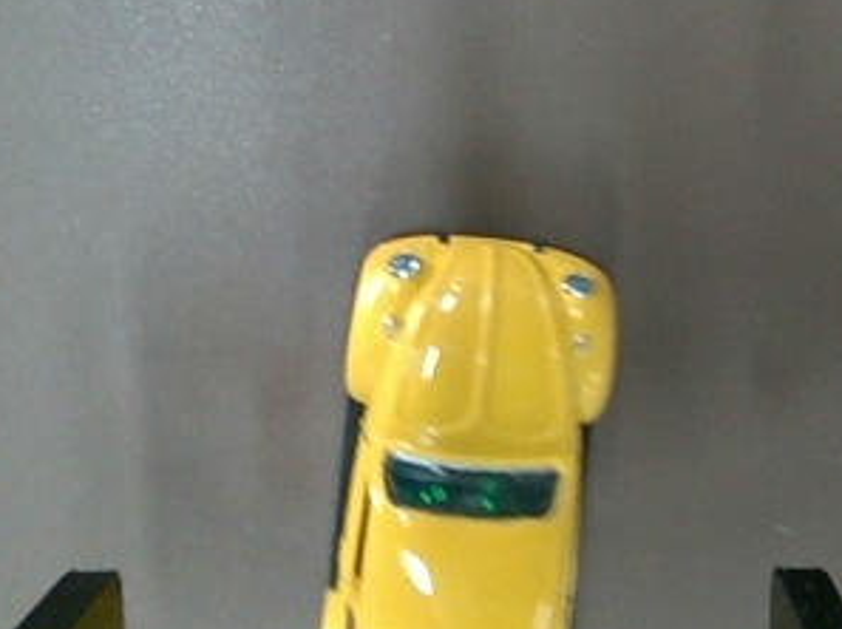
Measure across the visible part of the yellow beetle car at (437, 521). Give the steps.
Physical size ≈ 4.1 cm
Edge pixels: (342, 512), (576, 536)
Size in the image = √((576 - 342)² + (536 - 512)²) = 235 px
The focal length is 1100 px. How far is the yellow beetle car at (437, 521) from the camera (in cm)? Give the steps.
Distance from the camera = focal length · physical size / size in the image = 1100 · 4.1 / 235 = 19.2 cm
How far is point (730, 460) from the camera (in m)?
0.22
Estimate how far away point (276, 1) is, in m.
0.20
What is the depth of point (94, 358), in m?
0.21
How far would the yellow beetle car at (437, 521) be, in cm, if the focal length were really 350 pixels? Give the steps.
Distance from the camera = focal length · physical size / size in the image = 350 · 4.1 / 235 = 6.1 cm
